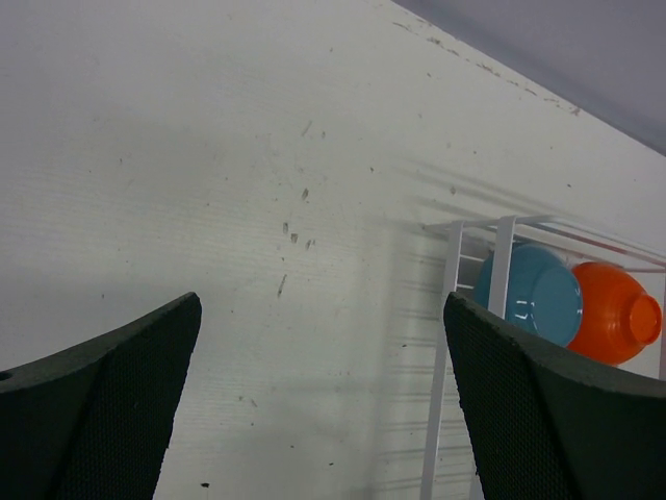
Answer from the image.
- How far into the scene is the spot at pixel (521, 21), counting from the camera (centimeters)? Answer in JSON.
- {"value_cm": 40.2}
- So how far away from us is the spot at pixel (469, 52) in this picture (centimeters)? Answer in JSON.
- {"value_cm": 42.9}
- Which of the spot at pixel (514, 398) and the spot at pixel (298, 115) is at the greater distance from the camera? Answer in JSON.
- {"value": "spot at pixel (298, 115)"}
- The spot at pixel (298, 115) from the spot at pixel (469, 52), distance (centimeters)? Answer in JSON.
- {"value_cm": 21.9}
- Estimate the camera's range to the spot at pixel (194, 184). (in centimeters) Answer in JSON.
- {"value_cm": 29.8}
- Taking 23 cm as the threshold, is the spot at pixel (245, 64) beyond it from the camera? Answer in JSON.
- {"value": true}
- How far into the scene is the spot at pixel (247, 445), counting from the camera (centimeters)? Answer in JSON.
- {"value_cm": 31.3}
